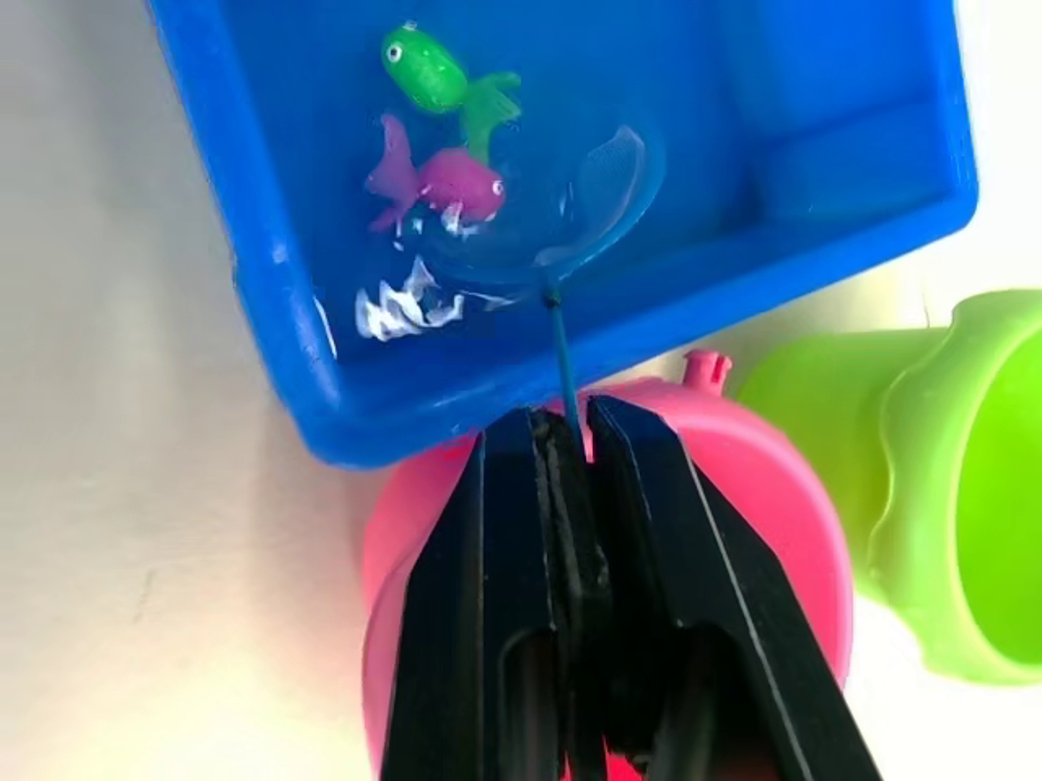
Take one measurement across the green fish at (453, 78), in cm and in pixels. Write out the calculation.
Real span ≈ 3.7 cm
Edge pixels: (397, 29), (502, 121)
Span in the image = sqrt((502 - 397)^2 + (121 - 29)^2) = 140 px
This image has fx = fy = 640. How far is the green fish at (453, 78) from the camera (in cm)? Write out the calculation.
Depth = focal length * real span / span in the image = 640 * 3.7 / 140 = 16.9 cm
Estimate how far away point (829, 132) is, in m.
0.214
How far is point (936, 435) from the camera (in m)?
0.169
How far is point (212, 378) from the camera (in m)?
0.170
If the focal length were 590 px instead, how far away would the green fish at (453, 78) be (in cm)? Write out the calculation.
Depth = focal length * real span / span in the image = 590 * 3.7 / 140 = 15.6 cm
